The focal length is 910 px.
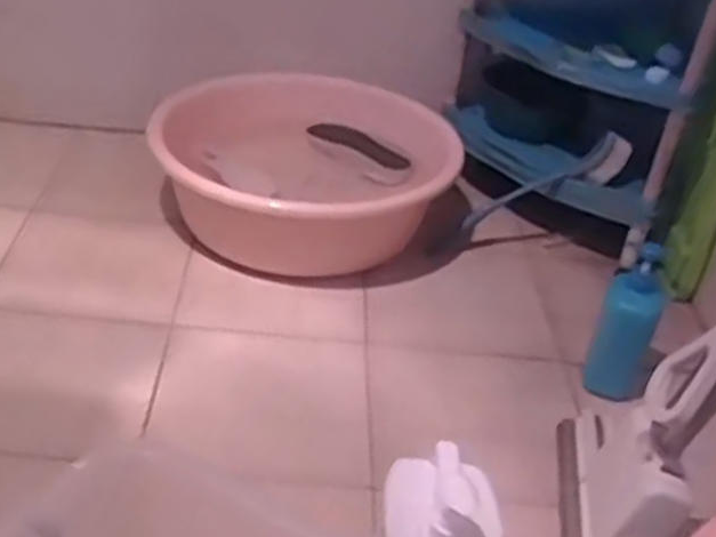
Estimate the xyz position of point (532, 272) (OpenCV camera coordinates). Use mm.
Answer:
(305, 7, 1627)

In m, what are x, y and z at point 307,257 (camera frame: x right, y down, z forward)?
(-0.085, -0.018, 1.525)

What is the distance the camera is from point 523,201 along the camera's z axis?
169.3cm

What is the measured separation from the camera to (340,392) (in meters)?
1.27

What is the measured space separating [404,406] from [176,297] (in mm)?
400

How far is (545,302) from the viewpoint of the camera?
5.175ft

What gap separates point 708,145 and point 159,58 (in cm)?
117.7

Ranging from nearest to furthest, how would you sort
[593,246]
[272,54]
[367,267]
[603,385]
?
[603,385], [367,267], [593,246], [272,54]

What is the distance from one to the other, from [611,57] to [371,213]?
44.8cm

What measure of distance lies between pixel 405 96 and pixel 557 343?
2.084 ft

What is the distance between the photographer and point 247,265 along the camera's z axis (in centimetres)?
154.8

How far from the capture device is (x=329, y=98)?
1800mm

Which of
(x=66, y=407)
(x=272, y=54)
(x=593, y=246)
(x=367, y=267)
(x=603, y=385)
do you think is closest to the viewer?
(x=66, y=407)

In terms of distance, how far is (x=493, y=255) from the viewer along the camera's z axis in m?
1.63

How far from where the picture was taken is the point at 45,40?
78.11 inches

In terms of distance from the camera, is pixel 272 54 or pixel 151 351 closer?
pixel 151 351

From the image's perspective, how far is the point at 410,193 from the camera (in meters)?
1.47

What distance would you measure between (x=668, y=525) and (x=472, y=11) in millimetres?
1067

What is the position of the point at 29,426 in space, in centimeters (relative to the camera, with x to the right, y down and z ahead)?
(-43.7, 21.1, 117.3)

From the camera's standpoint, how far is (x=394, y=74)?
1922mm

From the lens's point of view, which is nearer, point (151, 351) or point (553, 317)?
point (151, 351)

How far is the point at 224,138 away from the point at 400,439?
687 millimetres

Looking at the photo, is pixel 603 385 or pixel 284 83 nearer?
pixel 603 385
